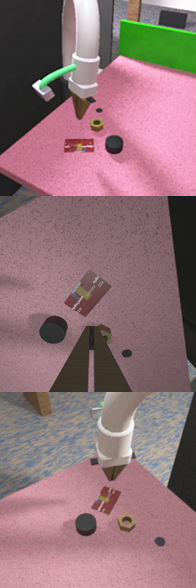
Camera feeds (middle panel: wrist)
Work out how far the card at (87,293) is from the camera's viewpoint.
21.6 centimetres

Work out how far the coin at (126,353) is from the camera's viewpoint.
27.4 centimetres

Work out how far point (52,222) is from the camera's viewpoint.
17.1 centimetres

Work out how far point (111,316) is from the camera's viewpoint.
23.8 centimetres

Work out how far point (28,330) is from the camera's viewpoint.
24.1 centimetres

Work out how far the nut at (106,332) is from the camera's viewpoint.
22.6 centimetres

